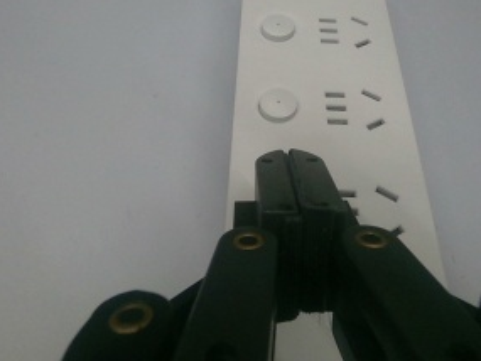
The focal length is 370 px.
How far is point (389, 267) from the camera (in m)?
0.062
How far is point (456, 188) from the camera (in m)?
0.160
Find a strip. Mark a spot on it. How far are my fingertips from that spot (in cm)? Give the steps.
Where the fingertips would meet: at (275, 179), depth ≈ 11.2 cm
Strip: at (328, 64), depth ≈ 15.0 cm
Ahead = object depth - fingertip depth = 15.0 - 11.2 = 3.8 cm
Right of the fingertips ≈ 2.5 cm
Down from the fingertips ≈ -4.5 cm
Straight-line distance = sqrt(ahead^2 + right^2 + down^2) = sqrt(3.8^2 + 2.5^2 + (-4.5)^2) = 6.4 cm
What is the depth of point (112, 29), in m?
0.203
